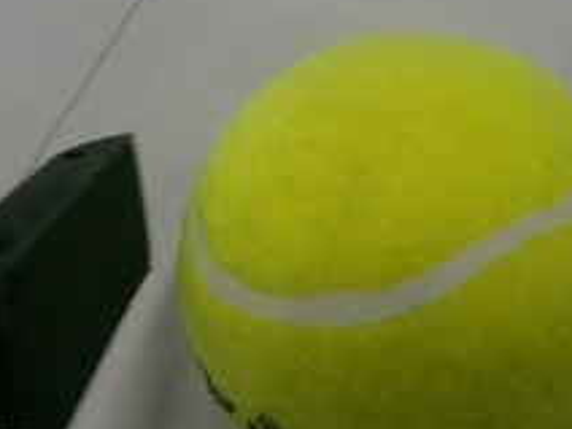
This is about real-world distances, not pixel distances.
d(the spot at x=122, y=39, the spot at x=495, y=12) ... 8.4 centimetres
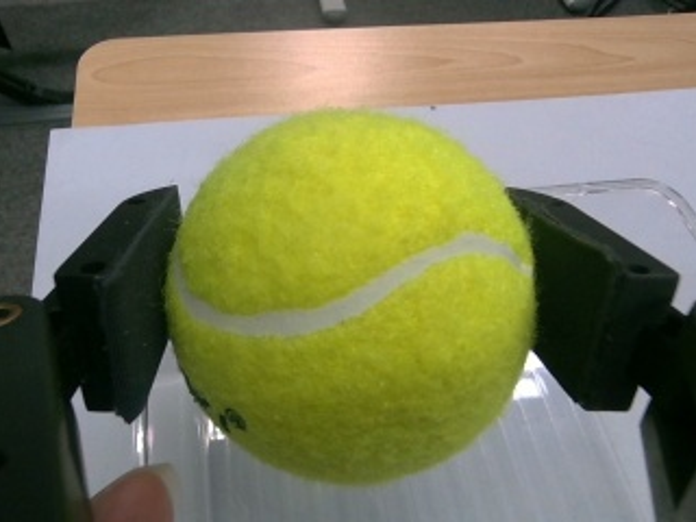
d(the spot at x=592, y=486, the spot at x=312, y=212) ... 16.7 centimetres
